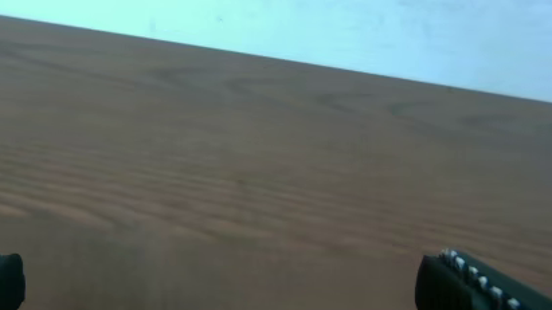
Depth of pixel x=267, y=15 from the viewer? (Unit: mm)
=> ~576 mm
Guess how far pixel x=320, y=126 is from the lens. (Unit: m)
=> ~0.498 m
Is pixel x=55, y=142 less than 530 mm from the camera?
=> yes
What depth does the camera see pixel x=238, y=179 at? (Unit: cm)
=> ~39.2 cm
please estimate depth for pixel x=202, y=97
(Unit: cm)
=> ~49.0 cm
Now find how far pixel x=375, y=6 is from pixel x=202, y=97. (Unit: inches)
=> ~10.7 in
